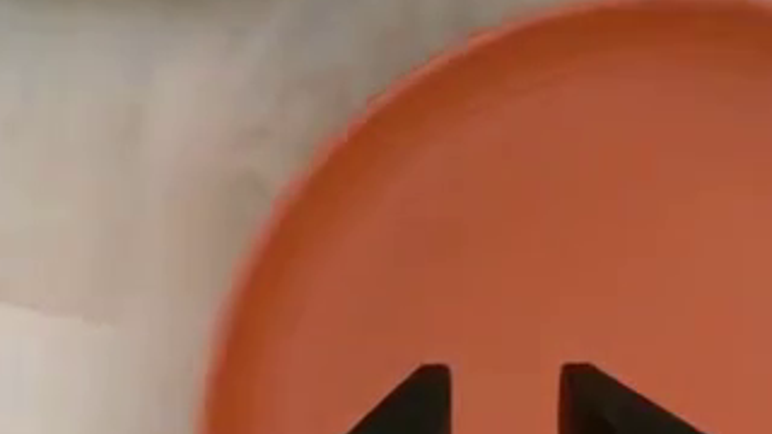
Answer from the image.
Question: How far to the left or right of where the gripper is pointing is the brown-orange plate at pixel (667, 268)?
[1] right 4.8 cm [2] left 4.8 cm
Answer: [1] right 4.8 cm

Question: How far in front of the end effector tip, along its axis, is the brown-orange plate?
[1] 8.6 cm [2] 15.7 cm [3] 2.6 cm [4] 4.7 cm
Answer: [1] 8.6 cm

